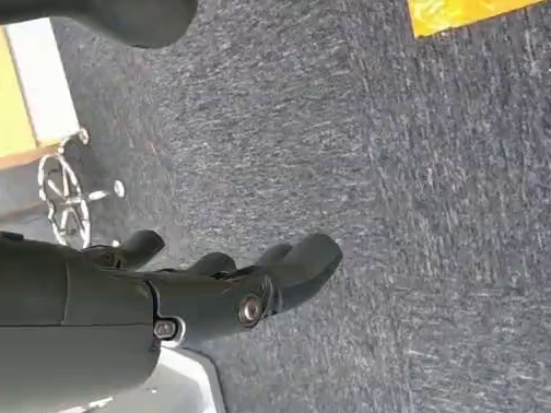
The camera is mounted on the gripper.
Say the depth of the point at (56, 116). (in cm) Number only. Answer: 126.8
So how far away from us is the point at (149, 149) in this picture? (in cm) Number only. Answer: 104.6
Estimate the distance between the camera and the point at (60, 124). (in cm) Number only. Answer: 127.1
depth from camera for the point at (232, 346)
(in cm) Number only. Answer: 105.7
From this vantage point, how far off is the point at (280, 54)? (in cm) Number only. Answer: 73.5
